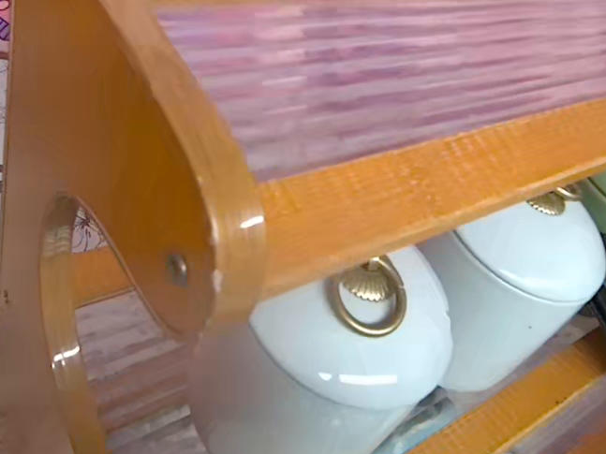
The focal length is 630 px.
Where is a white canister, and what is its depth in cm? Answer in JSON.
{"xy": [303, 384], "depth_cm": 18.0}
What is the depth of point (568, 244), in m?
0.25
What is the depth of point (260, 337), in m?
0.18
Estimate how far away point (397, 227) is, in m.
0.14
